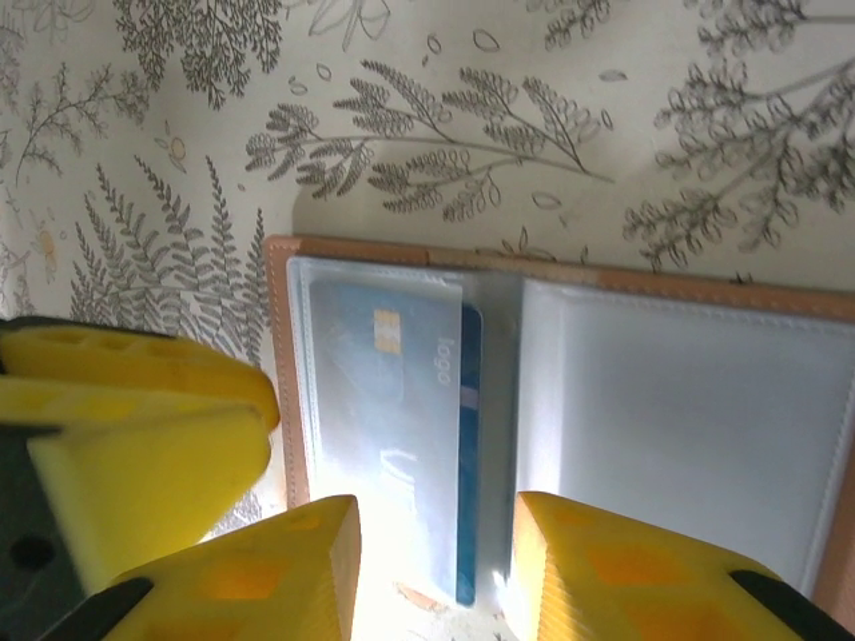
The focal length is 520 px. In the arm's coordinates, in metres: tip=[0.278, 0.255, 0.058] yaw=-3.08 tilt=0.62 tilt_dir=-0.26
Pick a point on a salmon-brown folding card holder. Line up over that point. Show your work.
Salmon-brown folding card holder: at (452, 379)
Spot straight below the gripper: (519, 440)
Gap right in the image ≈ -0.018 m
Gap up in the image ≈ 0.012 m
Image right, in the arm's axes = (cos(yaw), sin(yaw)) = (cos(-3.08), sin(-3.08)) = (-0.998, -0.062)
Image up, in the arm's axes = (-sin(yaw), cos(yaw)) = (0.062, -0.998)
Move = gap right × image right + gap up × image up = -0.018 × (-0.998, -0.062) + 0.012 × (0.062, -0.998) = (0.019, -0.011) m
Target = tip + move = (0.278, 0.255) + (0.019, -0.011) = (0.297, 0.244) m
Distance to move = √(0.019² + (-0.011)²) = 0.022 m
Already lined up (within 0.02 m)? 0.022 ≥ 0.02, so no
